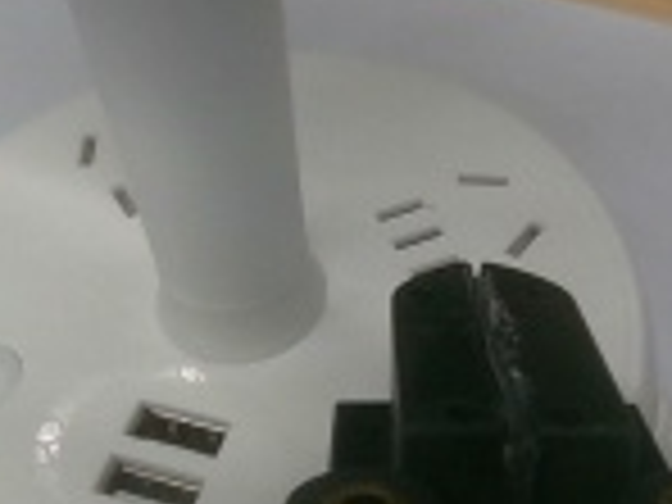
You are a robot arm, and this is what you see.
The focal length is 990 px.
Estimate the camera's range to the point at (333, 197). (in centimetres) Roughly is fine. 16
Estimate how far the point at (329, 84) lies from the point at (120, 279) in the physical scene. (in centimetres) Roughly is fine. 5
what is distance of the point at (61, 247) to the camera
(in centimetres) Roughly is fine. 15
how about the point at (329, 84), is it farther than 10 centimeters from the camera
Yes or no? yes
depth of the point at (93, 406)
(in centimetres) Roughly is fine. 13
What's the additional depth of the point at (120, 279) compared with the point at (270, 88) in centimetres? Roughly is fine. 4
